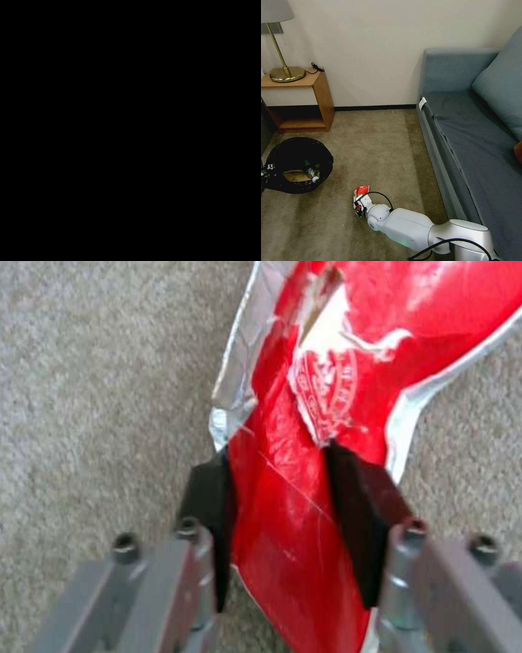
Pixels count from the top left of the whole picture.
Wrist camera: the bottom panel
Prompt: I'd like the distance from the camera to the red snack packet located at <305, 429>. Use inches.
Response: It's 4.8 inches away.

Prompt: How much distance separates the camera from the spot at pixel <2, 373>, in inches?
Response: Depth: 5.5 inches.

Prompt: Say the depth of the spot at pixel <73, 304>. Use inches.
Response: 5.8 inches from the camera.

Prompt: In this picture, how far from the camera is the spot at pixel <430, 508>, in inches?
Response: About 5.2 inches.

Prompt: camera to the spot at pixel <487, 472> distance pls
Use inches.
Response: Depth: 5.4 inches.

